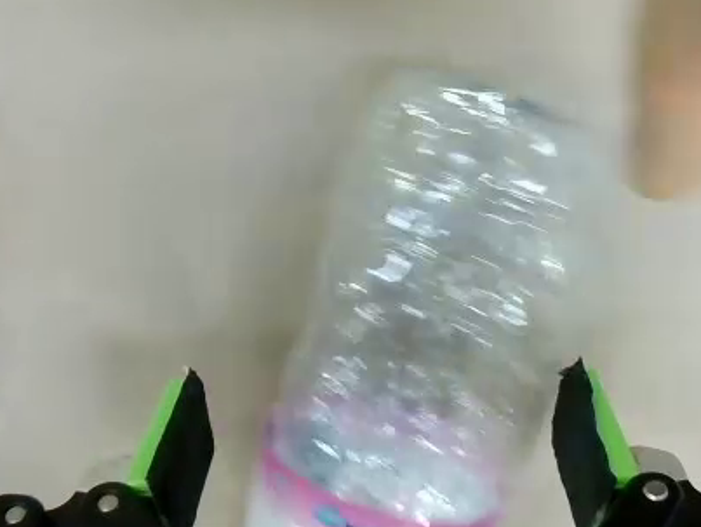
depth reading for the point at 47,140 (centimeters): 15.0
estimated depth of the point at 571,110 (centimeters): 14.7
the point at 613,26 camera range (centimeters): 14.2
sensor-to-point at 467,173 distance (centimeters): 14.7
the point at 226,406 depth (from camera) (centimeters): 16.8
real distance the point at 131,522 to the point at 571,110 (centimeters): 13.2
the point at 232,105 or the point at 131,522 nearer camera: point at 131,522
